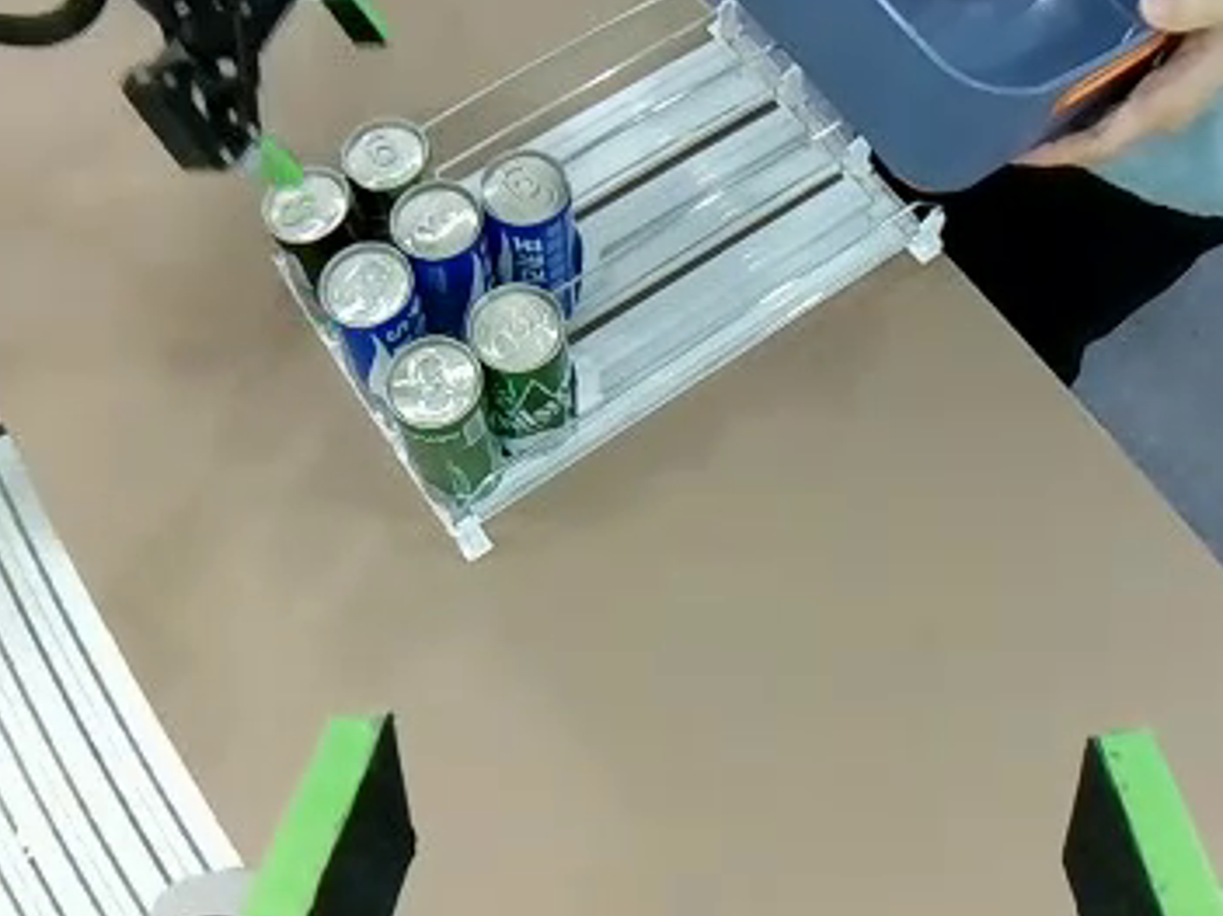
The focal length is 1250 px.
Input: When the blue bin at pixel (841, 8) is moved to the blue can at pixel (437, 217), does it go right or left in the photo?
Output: Left
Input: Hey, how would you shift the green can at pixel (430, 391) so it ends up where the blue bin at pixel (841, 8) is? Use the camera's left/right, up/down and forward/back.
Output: 20.9cm right / 19.0cm up / 3.5cm back
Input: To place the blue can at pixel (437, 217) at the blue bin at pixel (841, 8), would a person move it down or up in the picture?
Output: Up
